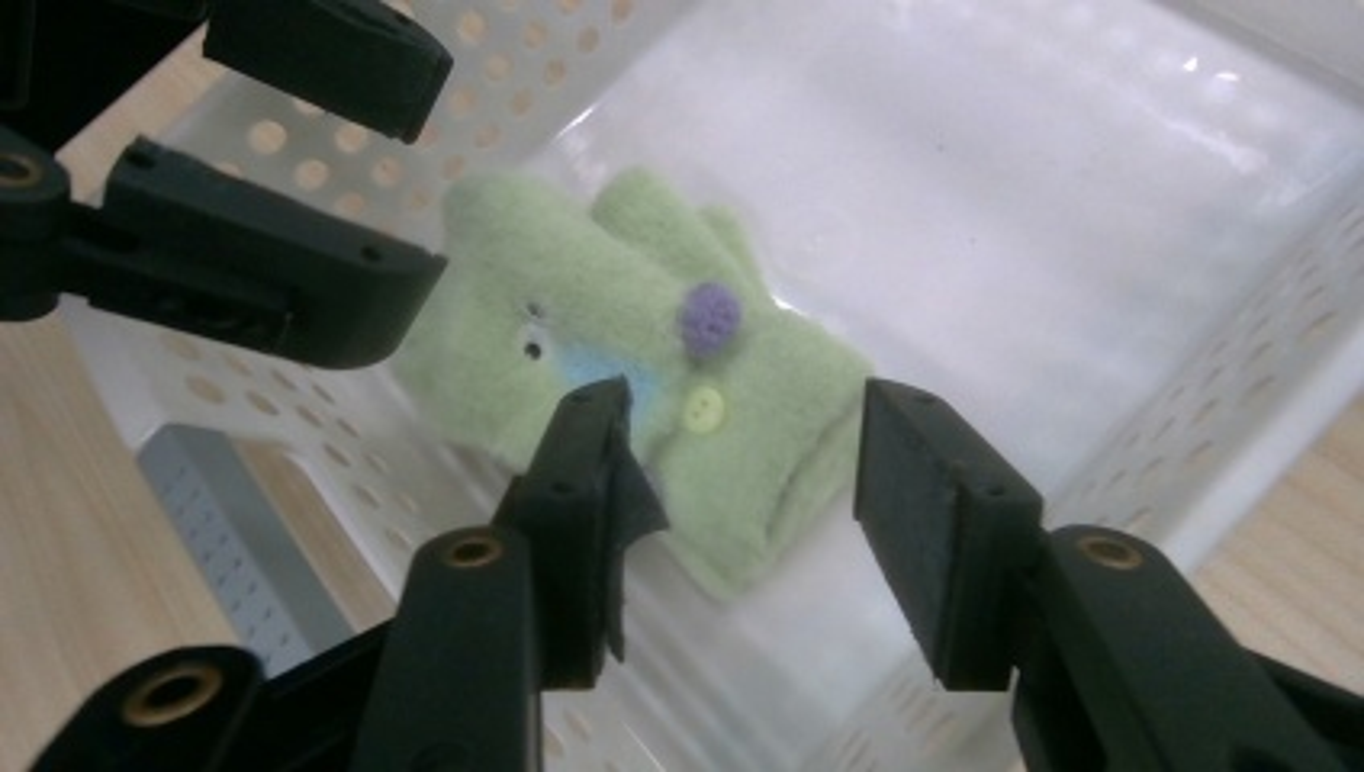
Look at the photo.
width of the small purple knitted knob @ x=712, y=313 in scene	0.6 inches
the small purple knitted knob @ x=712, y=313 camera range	6.2 inches
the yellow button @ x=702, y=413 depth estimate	6.4 inches
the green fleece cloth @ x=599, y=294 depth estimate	6.1 inches
